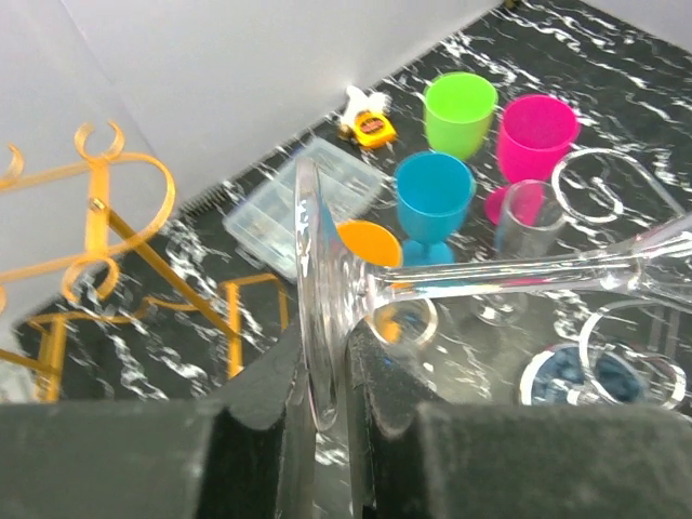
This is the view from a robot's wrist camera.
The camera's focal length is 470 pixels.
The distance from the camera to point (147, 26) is 52.1 cm.
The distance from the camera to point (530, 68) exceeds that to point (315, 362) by 69.3 cm.
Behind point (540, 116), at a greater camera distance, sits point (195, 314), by 8.7 cm.
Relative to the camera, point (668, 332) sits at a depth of 55.5 cm.
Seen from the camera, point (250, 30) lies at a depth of 60.7 cm.
